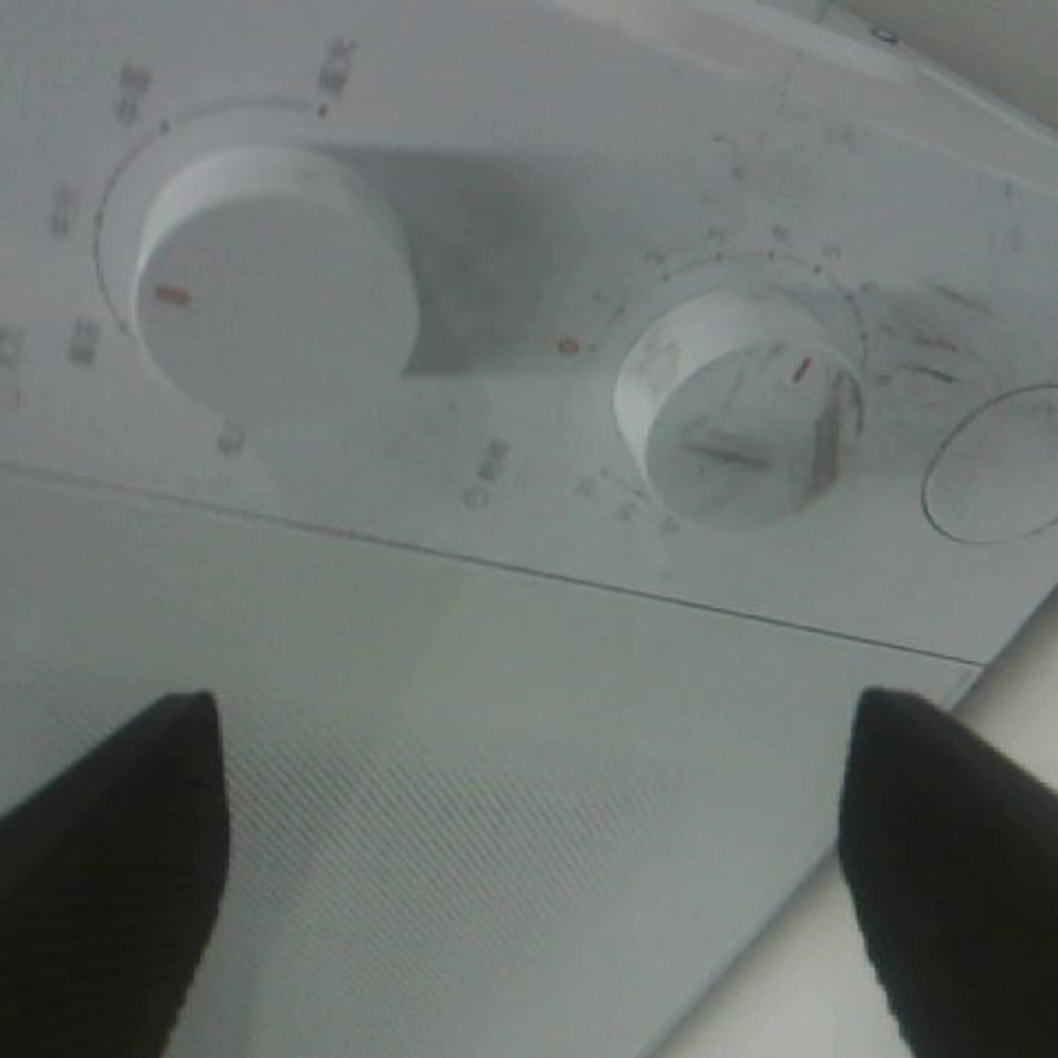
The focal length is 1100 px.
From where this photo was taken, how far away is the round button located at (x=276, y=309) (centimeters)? 14.4 cm.
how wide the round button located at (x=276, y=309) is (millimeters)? 36 mm.
